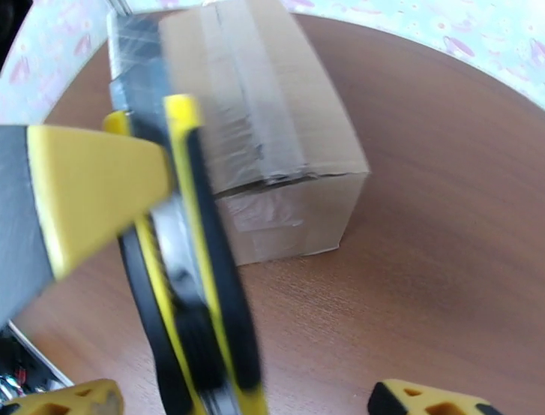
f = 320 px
So how far is pixel [396, 132] from pixel [65, 169]? (in cm) Roughly is fine. Just the number.
39
I'd like the distance from the camera to pixel [396, 132]. (in cm) Roughly is fine. Just the number.
38
Give me the range from the camera to pixel [104, 314]. (in cm) Roughly is fine. Just the number.
33
quick q: pixel [309, 80] under 50 centimetres from the cam? Write 1 for yes and 0 for no.
1
Say how far pixel [104, 314] is from pixel [474, 285]. (in cm) Roughly is fine. Just the number.
44
Compute the depth of pixel [165, 202] in camera coordinates. (in cm) Roughly is fine. Just the number.
9
